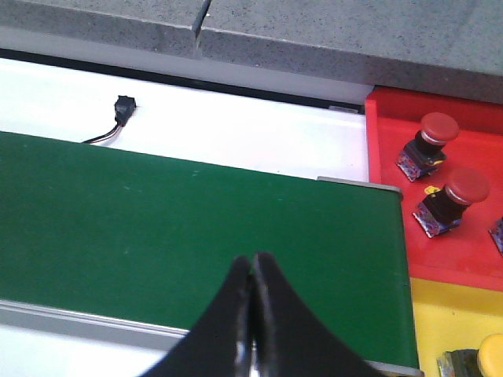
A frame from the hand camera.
If the gripper stays where it is, which is farther from its fingertips, the yellow button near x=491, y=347 or the red cap near x=438, y=126?
[a] the yellow button
[b] the red cap
-> b
Spatially speaking, is the gripper on the right-hand side of the yellow tray near x=454, y=316?
[a] Yes
[b] No
-> b
The red tray near x=464, y=257 is fixed. To meet it, should the yellow button go farther from the camera or closer to the camera? Select one of those two.
[a] closer
[b] farther
-> b
